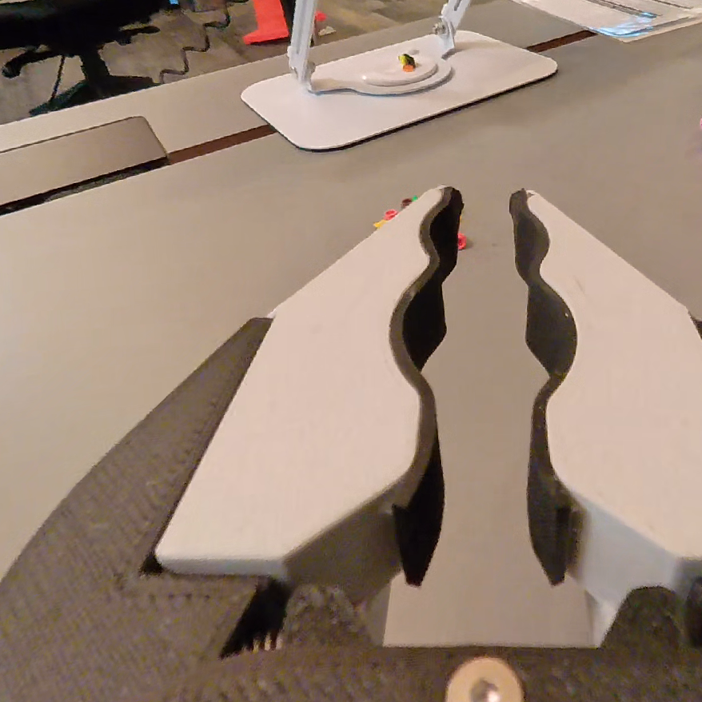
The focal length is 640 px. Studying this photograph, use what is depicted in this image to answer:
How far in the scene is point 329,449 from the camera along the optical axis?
80 millimetres

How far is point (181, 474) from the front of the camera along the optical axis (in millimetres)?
81

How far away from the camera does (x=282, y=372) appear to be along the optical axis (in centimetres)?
9.2

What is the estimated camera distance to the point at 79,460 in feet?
0.892

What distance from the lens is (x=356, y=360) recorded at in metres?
0.091

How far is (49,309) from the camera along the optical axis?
35.3cm

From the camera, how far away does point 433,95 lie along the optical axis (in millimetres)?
465
